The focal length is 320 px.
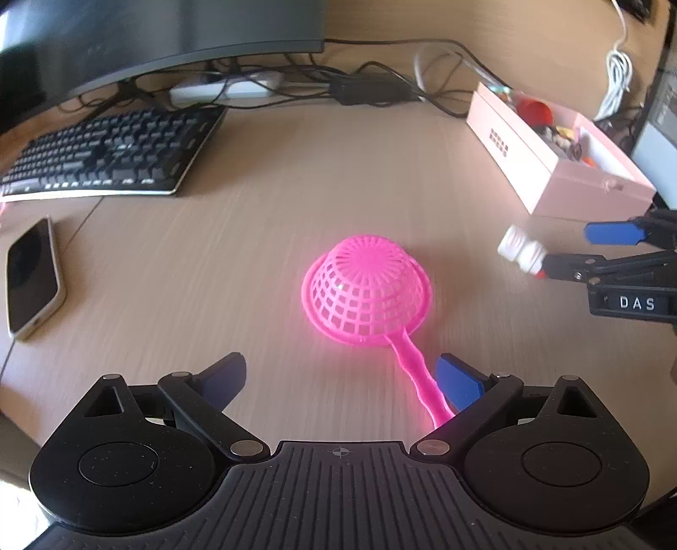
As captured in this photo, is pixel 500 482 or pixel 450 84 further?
pixel 450 84

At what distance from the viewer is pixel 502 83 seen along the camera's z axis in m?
0.371

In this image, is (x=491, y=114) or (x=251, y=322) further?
(x=491, y=114)

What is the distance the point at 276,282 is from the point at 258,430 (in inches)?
3.82

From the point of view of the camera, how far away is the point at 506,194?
0.932ft

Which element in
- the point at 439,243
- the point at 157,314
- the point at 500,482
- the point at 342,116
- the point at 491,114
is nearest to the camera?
the point at 500,482

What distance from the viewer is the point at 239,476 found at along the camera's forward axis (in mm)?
52

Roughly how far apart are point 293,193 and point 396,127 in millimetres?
177

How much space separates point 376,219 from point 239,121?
0.791 ft

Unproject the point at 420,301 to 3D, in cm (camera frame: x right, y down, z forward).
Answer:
(4.8, 1.4, 18.5)

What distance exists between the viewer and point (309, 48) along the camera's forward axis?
0.291 m

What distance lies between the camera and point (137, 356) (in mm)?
169

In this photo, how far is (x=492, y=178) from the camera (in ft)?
0.984

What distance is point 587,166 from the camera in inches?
8.35

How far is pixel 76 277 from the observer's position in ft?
0.659

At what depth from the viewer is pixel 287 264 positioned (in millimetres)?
219

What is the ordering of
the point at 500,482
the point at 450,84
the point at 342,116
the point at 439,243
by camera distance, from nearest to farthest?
the point at 500,482, the point at 439,243, the point at 342,116, the point at 450,84

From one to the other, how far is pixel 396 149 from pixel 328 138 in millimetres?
74

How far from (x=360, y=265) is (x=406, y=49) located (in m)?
0.412

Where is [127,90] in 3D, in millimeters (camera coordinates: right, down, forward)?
(-355, -316, 372)

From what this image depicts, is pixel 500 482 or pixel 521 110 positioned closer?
pixel 500 482

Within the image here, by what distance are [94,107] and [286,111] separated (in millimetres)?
365

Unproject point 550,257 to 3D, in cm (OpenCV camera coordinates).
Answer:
(15.4, -1.6, 19.5)
